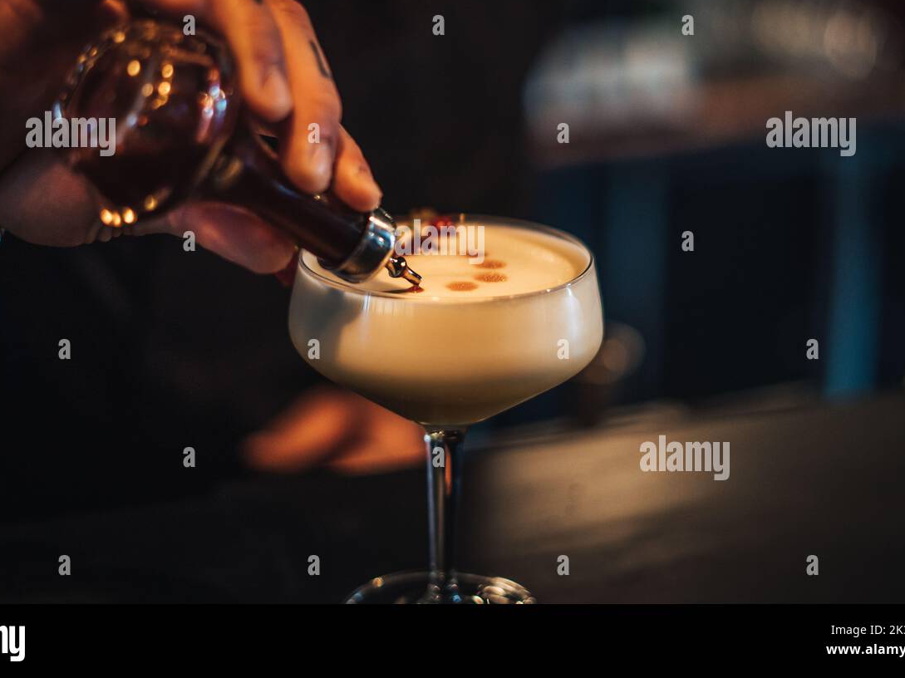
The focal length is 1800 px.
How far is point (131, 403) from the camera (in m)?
0.782
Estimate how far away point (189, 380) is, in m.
0.791
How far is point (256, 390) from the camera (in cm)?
80.9
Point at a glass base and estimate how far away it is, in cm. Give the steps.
Location: (435, 594)
Endpoints: (356, 589), (533, 596)
Span in the image = √((533 - 356)² + (596 - 589)²) = 177 px
Real span ≈ 5.6 cm
Distance = focal length × real span / span in the image = 1800 × 5.6 / 177 = 56.9 cm
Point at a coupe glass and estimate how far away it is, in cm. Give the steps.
Location: (449, 380)
Endpoints: (406, 601), (478, 215)
Span in the image = √((478 - 406)² + (601 - 215)²) = 393 px
Real span ≈ 11.7 cm
Distance = focal length × real span / span in the image = 1800 × 11.7 / 393 = 53.6 cm
